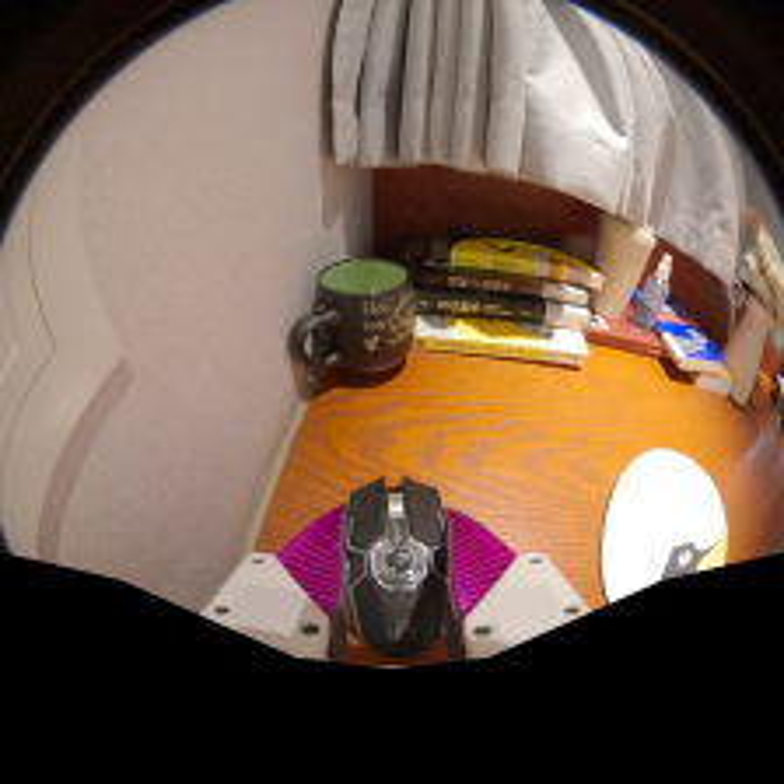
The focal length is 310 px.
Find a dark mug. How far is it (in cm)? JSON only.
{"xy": [362, 320], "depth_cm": 23.8}
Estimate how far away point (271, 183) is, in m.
0.156
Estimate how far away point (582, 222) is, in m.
0.373
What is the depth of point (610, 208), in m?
0.181
